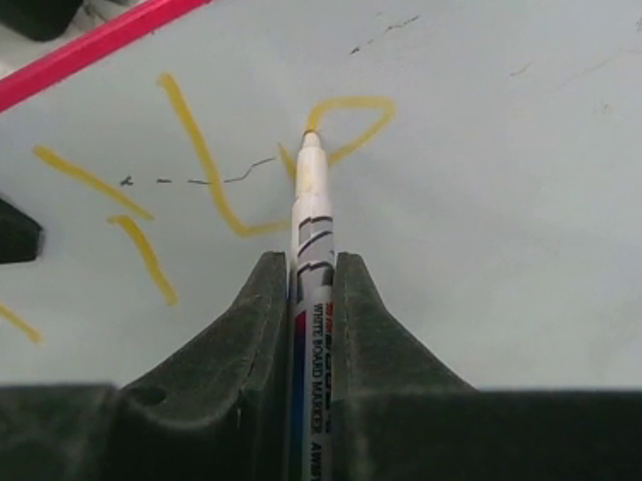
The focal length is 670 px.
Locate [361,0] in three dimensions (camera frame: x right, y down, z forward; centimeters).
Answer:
(1.0, -5.8, 15.8)

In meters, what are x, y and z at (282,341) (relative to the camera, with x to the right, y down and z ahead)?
(-0.005, 0.014, 0.096)

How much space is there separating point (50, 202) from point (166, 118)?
41mm

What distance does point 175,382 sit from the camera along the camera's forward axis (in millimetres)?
81

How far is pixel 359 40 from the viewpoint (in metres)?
0.166

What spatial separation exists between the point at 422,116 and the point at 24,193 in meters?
0.110

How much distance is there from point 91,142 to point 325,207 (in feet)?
0.212

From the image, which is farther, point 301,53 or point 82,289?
point 82,289

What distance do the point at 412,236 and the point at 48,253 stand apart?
110mm

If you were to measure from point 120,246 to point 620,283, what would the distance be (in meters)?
0.186

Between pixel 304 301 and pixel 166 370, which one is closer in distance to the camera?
pixel 166 370

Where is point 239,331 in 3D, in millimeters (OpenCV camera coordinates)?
(-12, 13, 100)

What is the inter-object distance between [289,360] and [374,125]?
0.109 meters

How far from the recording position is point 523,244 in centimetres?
23.0

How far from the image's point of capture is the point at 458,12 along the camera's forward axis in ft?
0.542

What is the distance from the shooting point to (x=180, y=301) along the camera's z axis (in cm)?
21.9

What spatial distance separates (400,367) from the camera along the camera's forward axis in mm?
86

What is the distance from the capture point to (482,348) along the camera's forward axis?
0.271 m

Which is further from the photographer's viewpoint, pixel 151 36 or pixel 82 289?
pixel 82 289

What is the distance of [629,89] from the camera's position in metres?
0.191

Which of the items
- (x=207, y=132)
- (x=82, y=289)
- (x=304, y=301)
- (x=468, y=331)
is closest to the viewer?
(x=304, y=301)

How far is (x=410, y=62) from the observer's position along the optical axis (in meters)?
0.173

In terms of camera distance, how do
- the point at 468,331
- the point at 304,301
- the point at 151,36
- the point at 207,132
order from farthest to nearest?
1. the point at 468,331
2. the point at 207,132
3. the point at 151,36
4. the point at 304,301
